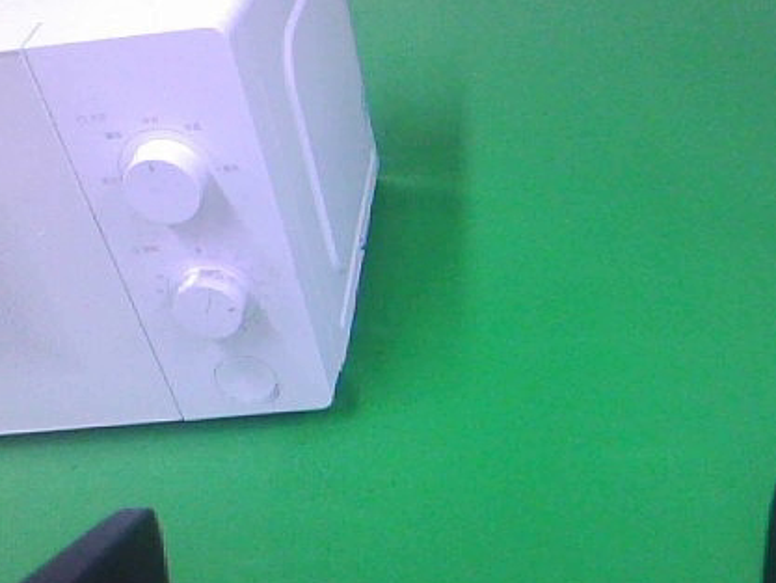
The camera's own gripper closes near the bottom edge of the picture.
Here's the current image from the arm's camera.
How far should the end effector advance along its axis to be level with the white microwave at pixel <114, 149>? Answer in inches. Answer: Approx. 13.4 in
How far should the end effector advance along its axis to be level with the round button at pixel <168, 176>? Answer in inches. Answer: Approx. 12.8 in
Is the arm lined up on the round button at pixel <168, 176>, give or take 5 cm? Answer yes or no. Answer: No
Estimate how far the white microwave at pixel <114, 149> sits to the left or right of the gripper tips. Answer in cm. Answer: 14.9 cm left
